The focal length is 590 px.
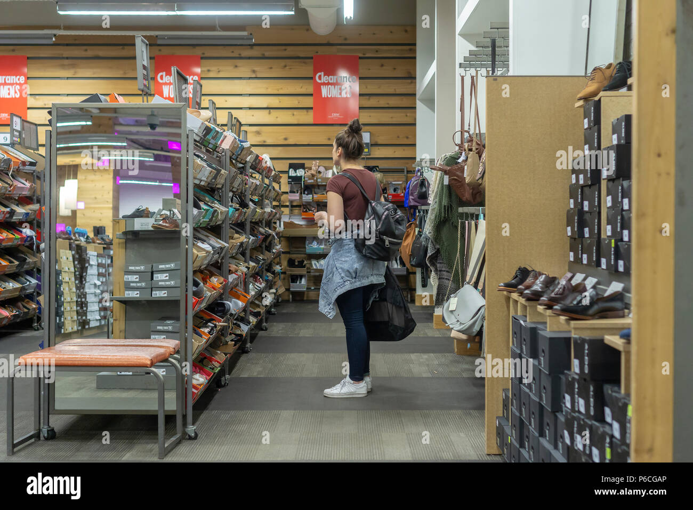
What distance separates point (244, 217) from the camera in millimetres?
5105

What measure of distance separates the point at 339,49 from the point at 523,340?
298 inches

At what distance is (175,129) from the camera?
3.08 metres

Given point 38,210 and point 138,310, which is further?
point 38,210

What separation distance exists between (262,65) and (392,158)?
2423 mm

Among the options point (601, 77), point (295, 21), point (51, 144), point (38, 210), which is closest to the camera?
point (601, 77)

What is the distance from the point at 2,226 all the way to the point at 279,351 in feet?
10.6

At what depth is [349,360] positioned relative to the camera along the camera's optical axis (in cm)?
370

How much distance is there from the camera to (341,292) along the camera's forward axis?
3.45 m

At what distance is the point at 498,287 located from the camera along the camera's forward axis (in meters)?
2.64

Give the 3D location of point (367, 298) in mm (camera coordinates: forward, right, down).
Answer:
(3643, 129, 267)

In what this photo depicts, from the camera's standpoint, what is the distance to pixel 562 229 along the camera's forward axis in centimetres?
267

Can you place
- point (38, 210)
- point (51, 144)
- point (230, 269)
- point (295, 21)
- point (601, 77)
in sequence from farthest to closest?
point (295, 21), point (38, 210), point (230, 269), point (51, 144), point (601, 77)

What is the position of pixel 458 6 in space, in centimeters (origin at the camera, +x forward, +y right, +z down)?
(540, 102, -226)

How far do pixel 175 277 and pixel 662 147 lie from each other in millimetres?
2403

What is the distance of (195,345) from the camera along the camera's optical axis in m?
3.22

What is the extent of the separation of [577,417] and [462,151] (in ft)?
9.77

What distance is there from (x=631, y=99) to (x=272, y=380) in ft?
9.48

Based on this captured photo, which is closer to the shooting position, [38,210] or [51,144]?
[51,144]

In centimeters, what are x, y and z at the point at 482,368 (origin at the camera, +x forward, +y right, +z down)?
(418, 96, 80)

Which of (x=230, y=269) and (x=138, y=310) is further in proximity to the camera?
(x=230, y=269)

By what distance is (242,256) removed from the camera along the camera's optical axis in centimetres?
549

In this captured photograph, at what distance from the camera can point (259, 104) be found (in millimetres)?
9008
